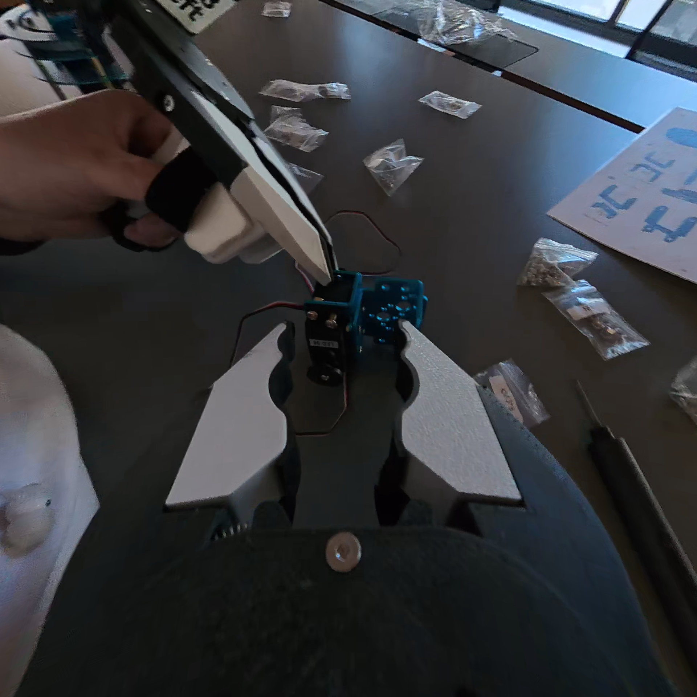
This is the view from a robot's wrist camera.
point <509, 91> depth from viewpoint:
363 mm
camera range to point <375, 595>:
45 mm
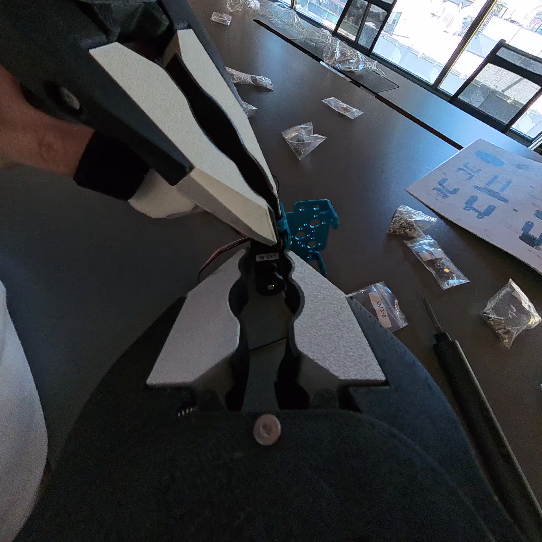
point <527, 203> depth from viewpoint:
306 mm
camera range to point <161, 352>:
72 mm
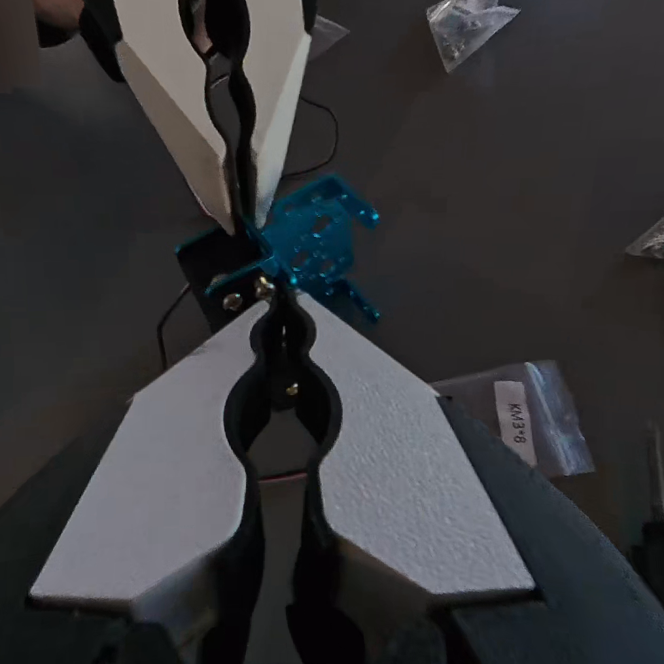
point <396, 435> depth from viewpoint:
89 mm
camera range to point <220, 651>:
154 mm
